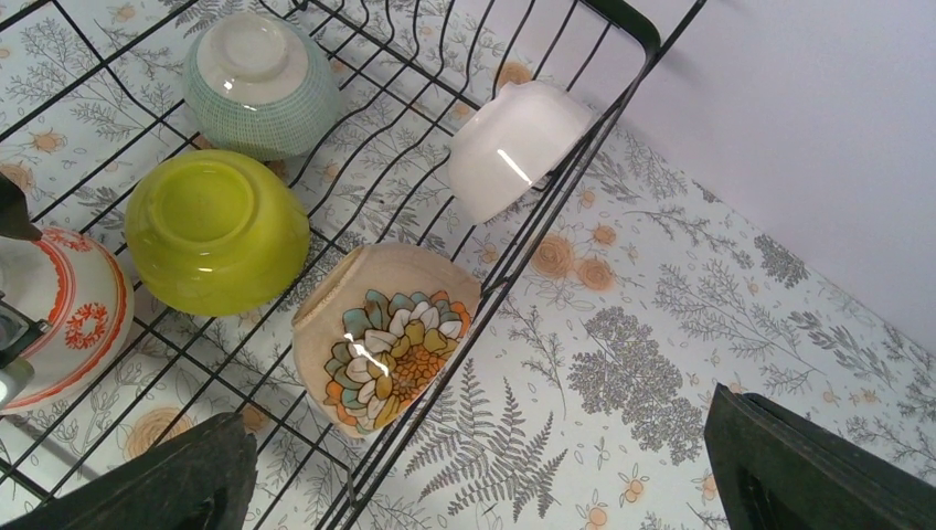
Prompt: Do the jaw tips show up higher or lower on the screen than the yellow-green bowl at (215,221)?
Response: In the photo, the jaw tips appear lower than the yellow-green bowl at (215,221).

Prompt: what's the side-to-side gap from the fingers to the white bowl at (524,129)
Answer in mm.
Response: Close to 25mm to the right.

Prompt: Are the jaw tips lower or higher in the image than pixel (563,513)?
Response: In the image, the jaw tips appear higher than pixel (563,513).

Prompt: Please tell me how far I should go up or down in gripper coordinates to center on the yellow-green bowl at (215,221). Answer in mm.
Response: It's 24mm down in the gripper's frame.

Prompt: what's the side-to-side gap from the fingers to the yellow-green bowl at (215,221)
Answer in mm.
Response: Close to 160mm to the left.

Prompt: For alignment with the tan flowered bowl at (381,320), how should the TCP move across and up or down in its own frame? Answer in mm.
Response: Shift 47mm to the left and 46mm down.

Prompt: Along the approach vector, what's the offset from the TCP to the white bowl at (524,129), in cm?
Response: 22.7cm.

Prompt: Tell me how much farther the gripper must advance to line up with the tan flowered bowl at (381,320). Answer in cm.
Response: Around 11.9cm forward.

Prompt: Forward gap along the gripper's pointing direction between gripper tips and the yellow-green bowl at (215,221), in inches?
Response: About 7.5in.

